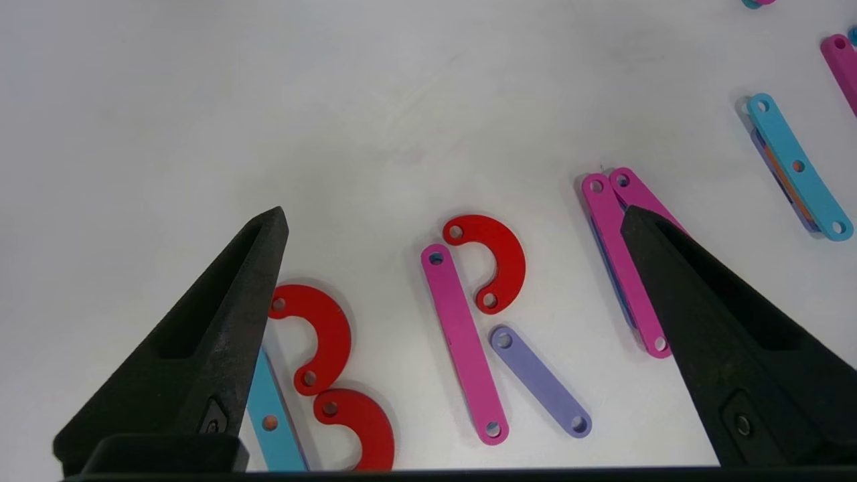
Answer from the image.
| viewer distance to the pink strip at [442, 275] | 28.1 cm |
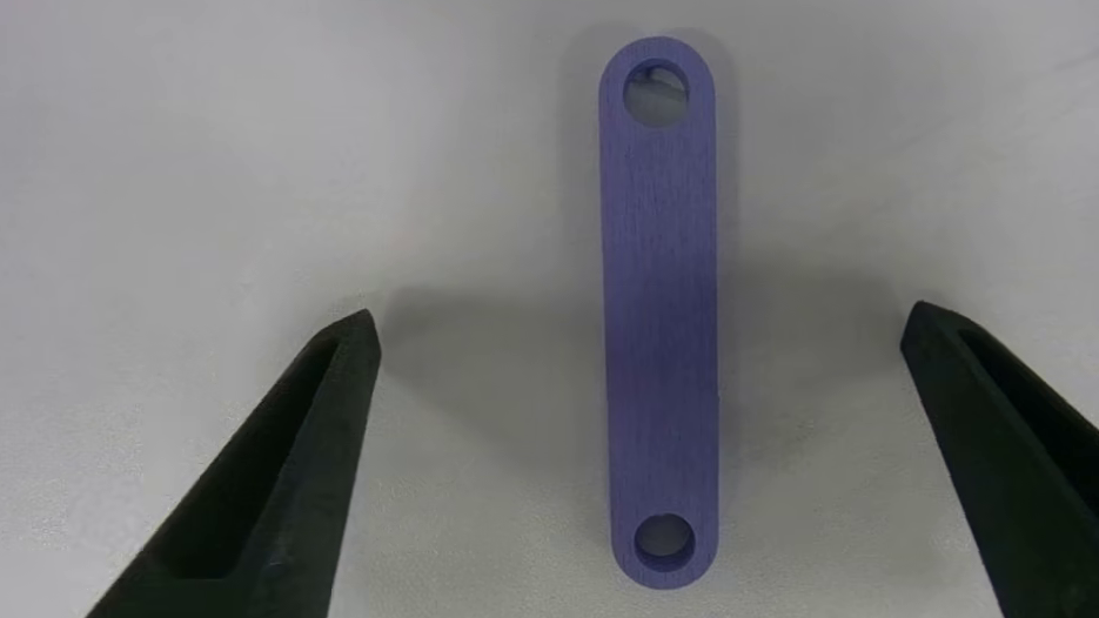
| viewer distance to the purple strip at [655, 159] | 11.7 cm |
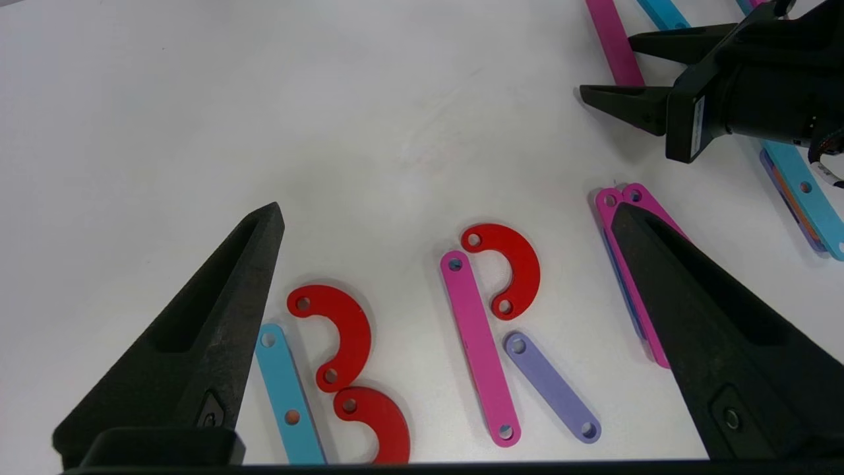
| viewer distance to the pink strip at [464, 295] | 28.6 cm |
